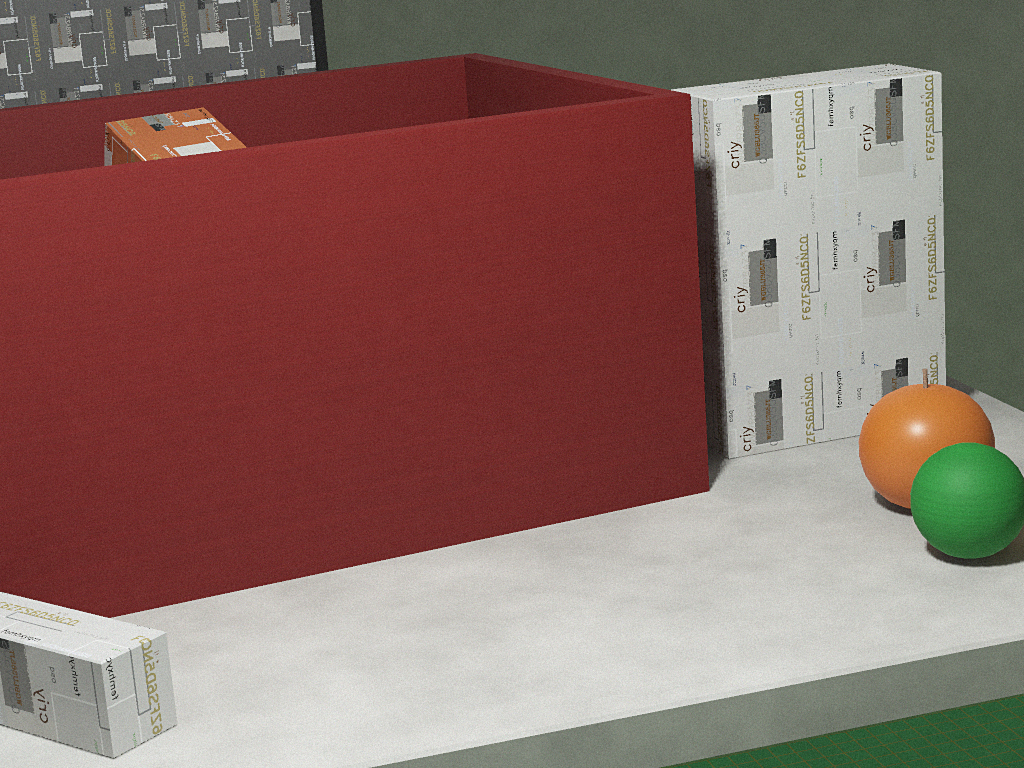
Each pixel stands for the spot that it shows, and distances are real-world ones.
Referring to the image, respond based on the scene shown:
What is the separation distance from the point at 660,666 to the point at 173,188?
0.322 metres

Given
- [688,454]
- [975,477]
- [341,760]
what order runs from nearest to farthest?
1. [341,760]
2. [975,477]
3. [688,454]

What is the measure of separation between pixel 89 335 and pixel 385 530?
188mm

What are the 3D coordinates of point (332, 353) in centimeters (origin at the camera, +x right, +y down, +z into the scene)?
(-9.0, -1.5, 101.8)

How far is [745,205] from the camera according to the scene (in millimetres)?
1141

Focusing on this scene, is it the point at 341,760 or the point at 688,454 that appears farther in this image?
the point at 688,454

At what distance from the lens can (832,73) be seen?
46.86 inches

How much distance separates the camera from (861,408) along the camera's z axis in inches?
47.10

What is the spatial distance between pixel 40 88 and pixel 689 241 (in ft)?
1.861

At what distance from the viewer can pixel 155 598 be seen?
100.9 cm

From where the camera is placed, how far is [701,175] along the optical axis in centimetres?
114.9

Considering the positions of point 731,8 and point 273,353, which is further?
point 731,8

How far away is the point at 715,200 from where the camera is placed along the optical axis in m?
1.136

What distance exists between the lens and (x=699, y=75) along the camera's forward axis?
13.022 ft

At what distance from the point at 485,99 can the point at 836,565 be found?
0.436 metres

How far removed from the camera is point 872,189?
116.5 centimetres

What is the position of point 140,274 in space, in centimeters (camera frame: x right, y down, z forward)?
(-17.8, -5.2, 97.0)
